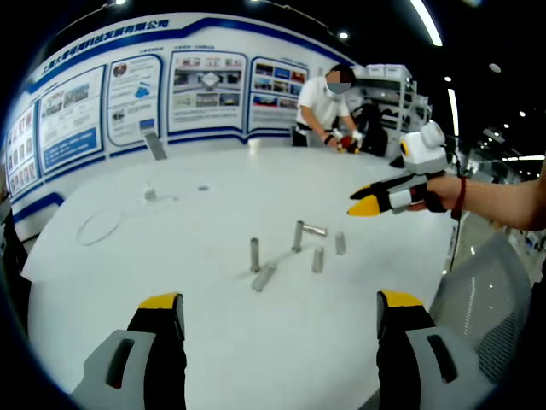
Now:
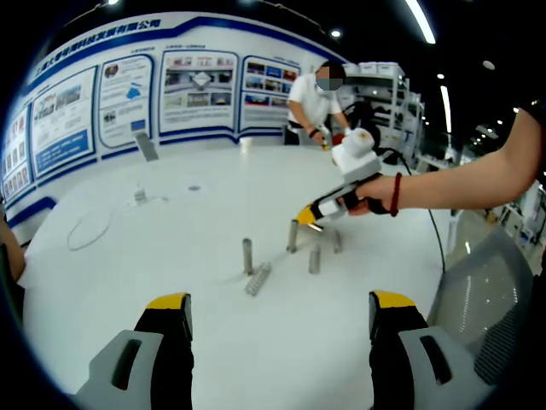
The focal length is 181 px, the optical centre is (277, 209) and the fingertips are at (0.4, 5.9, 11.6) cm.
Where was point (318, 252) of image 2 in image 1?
[322, 252]
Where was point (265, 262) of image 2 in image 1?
[271, 261]
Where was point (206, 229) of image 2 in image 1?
[214, 228]
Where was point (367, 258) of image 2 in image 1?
[370, 259]
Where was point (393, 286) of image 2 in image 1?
[398, 286]
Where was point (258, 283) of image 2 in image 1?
[264, 280]
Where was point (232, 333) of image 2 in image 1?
[236, 328]
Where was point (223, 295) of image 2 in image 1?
[228, 292]
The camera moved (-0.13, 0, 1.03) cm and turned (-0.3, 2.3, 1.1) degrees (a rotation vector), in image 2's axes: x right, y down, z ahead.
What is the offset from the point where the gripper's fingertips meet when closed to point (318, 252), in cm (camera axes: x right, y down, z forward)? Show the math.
In image 1: (322, 252)
Lens distortion: small
Without the rotation = (322, 252) rotated by (0.3, -2.3, -1.1) degrees = (315, 250)
Disparity in x = 315 - 318 = -3 px, too small to triangulate
Depth by eye ≈ 28.7 cm
Right of the camera ≈ 6.8 cm
Down from the camera ≈ 7.1 cm
From the fingertips = (right, down, depth) - fingertips = (6.8, 7.1, 28.7) - (0.4, 5.9, 11.6) = (6.4, 1.2, 17.1) cm
Between the fingers? no
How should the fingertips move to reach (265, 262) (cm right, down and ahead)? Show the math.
In image 1: (271, 261)
Lens distortion: small
Without the rotation = (271, 261) rotated by (0.3, -2.3, -1.1) degrees = (265, 260)
Disparity in y = 260 - 262 = -2 px, too small to triangulate
Depth by eye ≈ 26.7 cm
Right of the camera ≈ -1.8 cm
Down from the camera ≈ 8.1 cm
From the fingertips = (right, down, depth) - fingertips = (-1.8, 8.1, 26.7) - (0.4, 5.9, 11.6) = (-2.2, 2.2, 15.1) cm
Between the fingers? no
